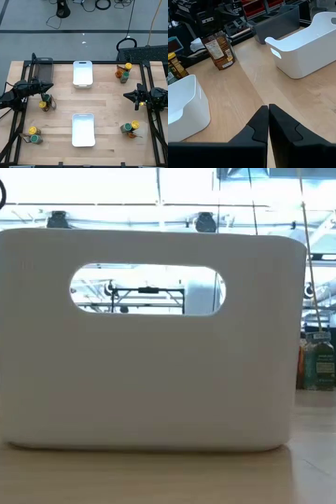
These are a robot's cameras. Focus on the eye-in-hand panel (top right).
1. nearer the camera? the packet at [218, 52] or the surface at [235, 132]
the surface at [235, 132]
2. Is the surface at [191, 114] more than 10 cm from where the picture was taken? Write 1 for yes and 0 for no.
1
